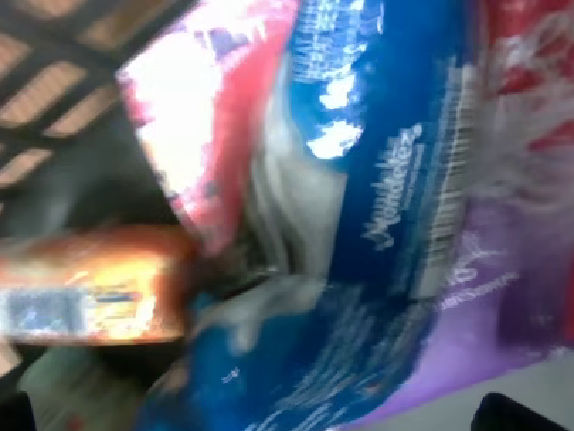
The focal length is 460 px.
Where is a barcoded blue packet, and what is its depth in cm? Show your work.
Pixel: (305, 348)
Edges: (253, 227), (435, 298)
Span in pixels = sqrt((435 - 253)^2 + (298 - 227)^2) = 195 px
Real span ≈ 3.7 cm
Depth = focal length * real span / span in pixels = 460 * 3.7 / 195 = 8.7 cm
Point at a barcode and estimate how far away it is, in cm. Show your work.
Pixel: (442, 227)
Edges: (433, 293), (470, 65)
Span in pixels = sqrt((470 - 433)^2 + (293 - 65)^2) = 231 px
Real span ≈ 4.0 cm
Depth = focal length * real span / span in pixels = 460 * 4.0 / 231 = 8.0 cm
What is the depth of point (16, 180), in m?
0.170
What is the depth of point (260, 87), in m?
0.110
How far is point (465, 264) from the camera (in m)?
0.107
